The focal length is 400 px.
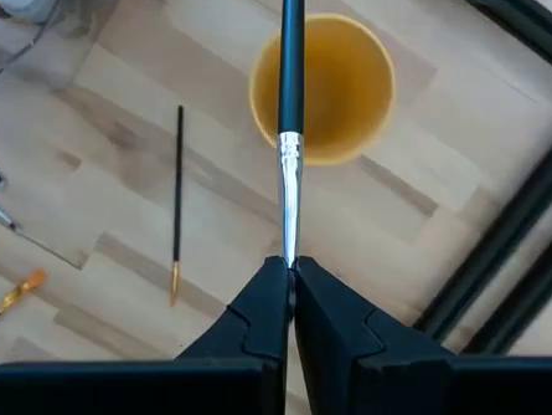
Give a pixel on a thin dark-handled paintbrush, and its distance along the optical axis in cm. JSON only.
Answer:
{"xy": [289, 127], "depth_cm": 10.6}

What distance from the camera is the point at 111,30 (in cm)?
31.5

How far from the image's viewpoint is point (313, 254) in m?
0.359

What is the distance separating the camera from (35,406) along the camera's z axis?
1.38 inches

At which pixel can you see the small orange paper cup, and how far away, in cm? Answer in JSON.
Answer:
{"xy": [323, 88], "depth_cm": 30.7}

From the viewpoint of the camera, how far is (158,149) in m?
0.335

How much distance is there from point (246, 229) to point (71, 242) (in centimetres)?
15.4

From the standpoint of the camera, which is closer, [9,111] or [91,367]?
[91,367]

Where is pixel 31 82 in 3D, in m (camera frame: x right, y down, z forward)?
(-0.199, -0.102, 0.320)

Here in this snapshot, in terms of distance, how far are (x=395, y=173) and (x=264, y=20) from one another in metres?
0.164

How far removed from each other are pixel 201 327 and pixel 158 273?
0.063 m

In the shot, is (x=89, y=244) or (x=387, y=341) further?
(x=89, y=244)

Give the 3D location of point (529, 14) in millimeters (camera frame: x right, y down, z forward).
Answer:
(190, -145, 310)

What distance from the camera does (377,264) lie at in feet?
1.189

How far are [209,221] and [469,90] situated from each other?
24.2 cm

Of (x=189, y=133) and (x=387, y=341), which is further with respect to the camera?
(x=189, y=133)

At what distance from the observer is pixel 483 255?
1.148ft

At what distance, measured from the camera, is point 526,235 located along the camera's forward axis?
1.120 ft

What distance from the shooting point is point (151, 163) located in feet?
1.106
